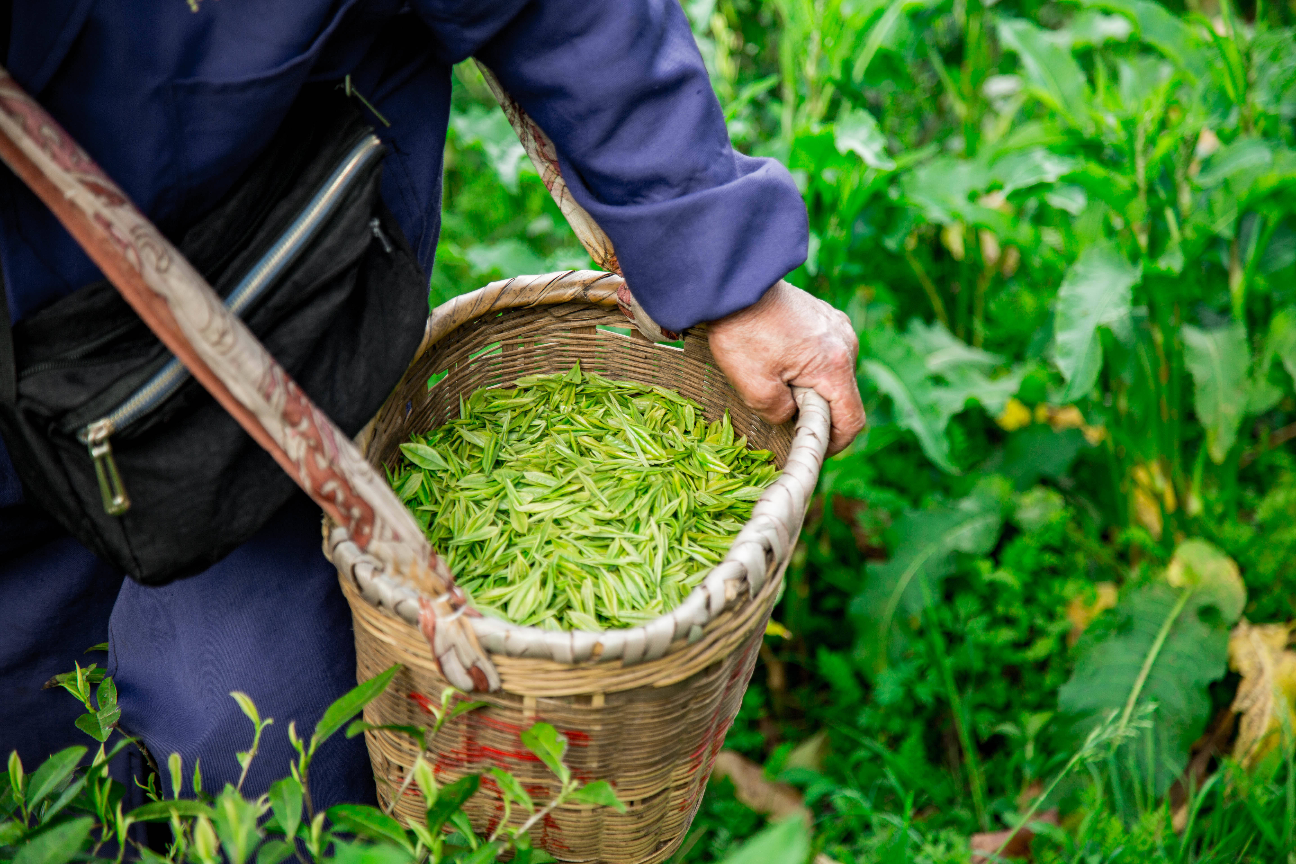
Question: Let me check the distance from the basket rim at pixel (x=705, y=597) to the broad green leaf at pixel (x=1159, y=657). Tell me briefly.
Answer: approx 60.9cm

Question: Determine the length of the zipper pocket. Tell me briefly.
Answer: Looks like 22.6cm.

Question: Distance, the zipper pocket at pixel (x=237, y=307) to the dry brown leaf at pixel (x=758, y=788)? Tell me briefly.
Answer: My estimate is 70.3cm.

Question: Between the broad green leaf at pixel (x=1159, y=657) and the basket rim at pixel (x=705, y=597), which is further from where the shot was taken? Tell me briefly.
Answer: I'd go with the broad green leaf.

